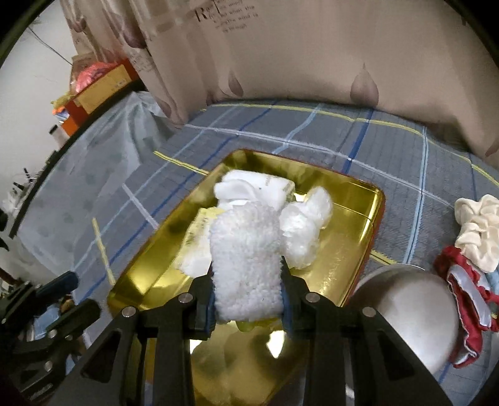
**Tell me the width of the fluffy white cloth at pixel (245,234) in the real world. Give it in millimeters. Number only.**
36

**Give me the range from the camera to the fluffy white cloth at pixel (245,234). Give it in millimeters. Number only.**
102

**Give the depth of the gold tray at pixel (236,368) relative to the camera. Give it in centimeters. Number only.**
12.5

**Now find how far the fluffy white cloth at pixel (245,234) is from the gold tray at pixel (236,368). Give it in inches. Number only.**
4.9

